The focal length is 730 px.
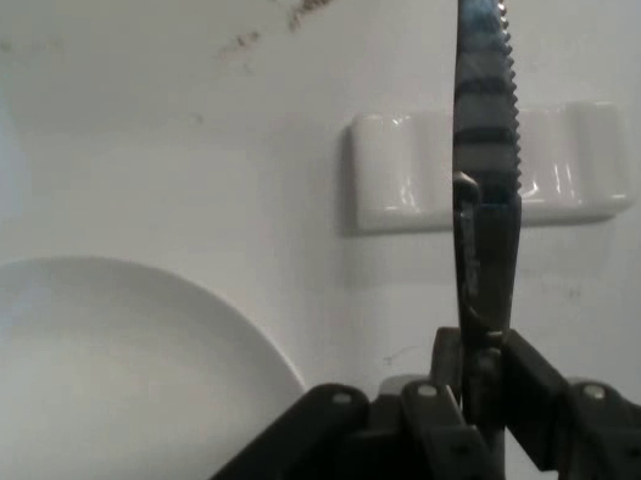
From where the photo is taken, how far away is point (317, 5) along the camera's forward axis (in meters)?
0.295

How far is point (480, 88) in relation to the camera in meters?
0.161

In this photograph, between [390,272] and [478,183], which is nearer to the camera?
[478,183]

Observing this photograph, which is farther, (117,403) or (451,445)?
(117,403)

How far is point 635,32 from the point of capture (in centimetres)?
29.6

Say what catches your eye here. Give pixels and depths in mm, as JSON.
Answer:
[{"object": "knife", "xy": [485, 163], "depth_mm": 163}, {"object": "white plate", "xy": [89, 407], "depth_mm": 271}]

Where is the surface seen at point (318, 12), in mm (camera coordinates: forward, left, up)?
(295, 1, 90)

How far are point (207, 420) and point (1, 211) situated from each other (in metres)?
0.111

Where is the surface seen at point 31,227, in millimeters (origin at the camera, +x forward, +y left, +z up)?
(283, 109, 5)

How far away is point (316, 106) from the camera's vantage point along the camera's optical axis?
0.953 ft

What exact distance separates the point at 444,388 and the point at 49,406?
180mm

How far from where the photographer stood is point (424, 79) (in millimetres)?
292

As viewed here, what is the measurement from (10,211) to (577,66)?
0.227 m

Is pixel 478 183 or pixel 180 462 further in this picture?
pixel 180 462

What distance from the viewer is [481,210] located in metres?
0.165

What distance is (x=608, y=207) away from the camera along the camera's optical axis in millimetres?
274

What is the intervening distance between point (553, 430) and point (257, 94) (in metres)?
0.189

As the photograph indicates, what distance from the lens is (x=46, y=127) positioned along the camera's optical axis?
288 millimetres
